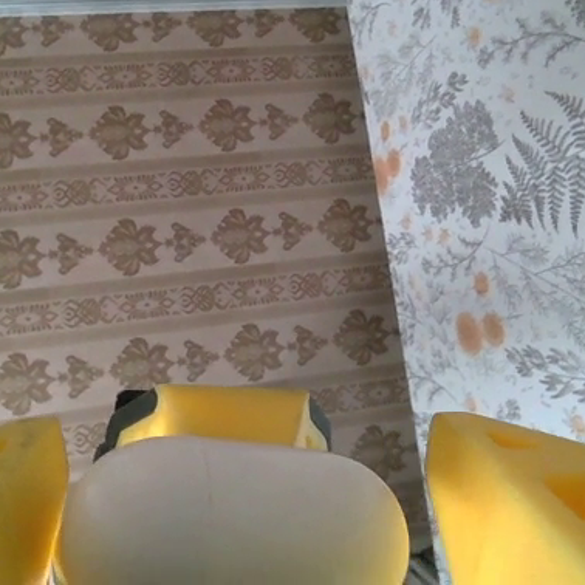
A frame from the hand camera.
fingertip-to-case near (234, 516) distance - 0.014m
